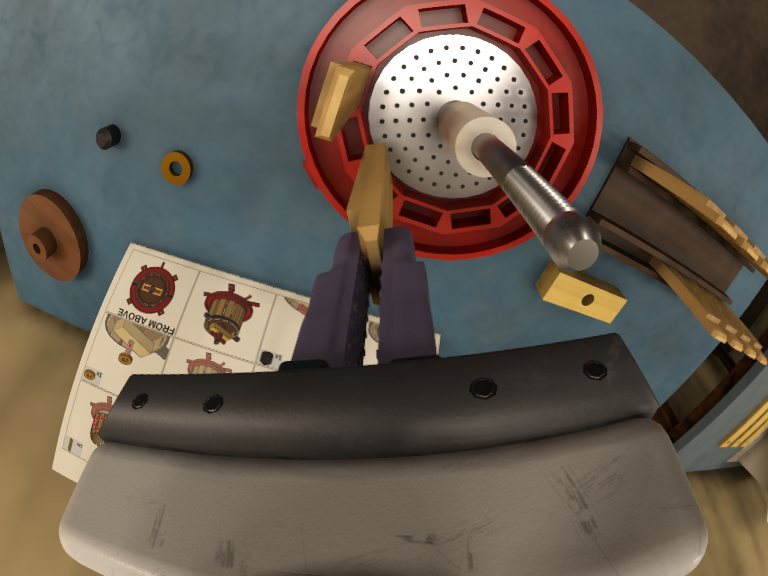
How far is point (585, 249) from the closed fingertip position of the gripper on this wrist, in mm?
85

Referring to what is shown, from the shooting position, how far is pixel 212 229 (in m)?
0.390

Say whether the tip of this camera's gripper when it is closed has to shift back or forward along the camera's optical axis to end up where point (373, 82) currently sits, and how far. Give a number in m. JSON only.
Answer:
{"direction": "forward", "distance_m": 0.111}

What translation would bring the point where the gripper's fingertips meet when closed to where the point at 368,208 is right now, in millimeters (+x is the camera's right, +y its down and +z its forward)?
(-4, -16, -8)

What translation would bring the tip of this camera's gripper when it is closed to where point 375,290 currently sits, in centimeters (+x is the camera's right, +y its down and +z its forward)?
(-0.1, 1.6, -1.4)

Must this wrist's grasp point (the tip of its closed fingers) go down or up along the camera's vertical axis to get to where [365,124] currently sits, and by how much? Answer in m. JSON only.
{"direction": "up", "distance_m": 0.118}

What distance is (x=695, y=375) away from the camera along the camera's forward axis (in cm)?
125.5

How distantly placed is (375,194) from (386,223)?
14 mm

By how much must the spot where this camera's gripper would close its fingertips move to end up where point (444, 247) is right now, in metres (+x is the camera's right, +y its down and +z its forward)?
(0.060, -0.023, 0.193)

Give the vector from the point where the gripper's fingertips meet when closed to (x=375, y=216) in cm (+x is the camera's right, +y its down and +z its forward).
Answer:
(-0.1, -1.1, -1.6)

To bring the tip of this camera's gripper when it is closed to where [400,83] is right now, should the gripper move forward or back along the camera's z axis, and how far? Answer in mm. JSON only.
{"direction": "forward", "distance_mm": 108}

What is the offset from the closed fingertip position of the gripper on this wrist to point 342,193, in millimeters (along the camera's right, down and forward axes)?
(-34, -68, 167)

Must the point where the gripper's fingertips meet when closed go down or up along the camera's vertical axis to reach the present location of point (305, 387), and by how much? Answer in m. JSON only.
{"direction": "down", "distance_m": 0.034}

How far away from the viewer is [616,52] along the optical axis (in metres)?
0.262

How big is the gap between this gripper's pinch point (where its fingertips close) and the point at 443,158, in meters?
0.179

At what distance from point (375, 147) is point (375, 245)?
0.442 feet

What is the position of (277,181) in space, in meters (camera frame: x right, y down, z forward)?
(-0.110, -0.110, 0.358)

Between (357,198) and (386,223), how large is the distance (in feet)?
0.058

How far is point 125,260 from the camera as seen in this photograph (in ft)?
1.258

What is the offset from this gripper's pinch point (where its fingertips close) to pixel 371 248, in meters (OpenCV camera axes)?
(-0.002, 0.002, -0.024)
